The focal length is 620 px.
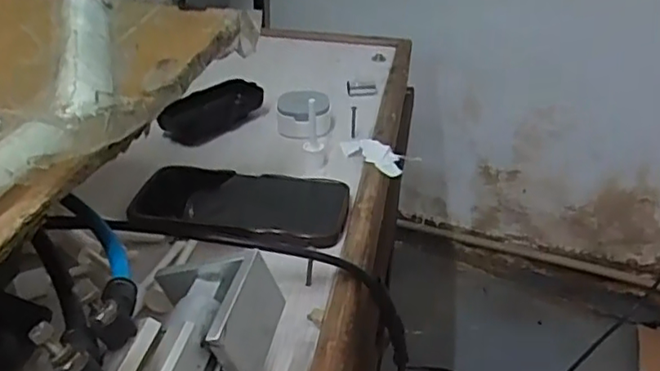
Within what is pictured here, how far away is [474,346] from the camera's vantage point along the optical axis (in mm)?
1415

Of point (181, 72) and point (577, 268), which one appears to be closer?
point (181, 72)

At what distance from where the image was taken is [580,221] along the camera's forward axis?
1431mm

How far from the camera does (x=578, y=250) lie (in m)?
1.440

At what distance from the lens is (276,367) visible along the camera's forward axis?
36.3 cm

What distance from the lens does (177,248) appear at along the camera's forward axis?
0.430m

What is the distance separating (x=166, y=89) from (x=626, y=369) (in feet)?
4.074

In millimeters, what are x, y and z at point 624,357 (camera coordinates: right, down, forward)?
(619, 361, 1293)

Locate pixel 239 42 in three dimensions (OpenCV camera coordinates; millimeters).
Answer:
(-64, -101, 433)

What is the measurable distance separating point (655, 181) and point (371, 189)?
1023mm

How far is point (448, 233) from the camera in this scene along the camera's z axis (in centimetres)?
163.0

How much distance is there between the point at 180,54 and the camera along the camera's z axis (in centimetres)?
37.5

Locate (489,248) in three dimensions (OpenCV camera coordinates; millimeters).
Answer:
(412, 161, 1588)

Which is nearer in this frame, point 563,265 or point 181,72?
point 181,72

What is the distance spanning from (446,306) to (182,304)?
117.4cm

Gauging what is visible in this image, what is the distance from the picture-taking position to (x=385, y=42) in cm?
89.8

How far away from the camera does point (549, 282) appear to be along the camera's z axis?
152.6 cm

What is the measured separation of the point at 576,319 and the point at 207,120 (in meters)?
1.168

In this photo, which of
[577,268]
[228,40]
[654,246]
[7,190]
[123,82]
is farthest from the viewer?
[577,268]

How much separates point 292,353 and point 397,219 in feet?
4.296

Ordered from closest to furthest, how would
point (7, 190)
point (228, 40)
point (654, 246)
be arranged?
point (7, 190), point (228, 40), point (654, 246)

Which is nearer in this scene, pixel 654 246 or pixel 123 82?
pixel 123 82

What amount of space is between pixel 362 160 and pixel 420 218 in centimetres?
111.1
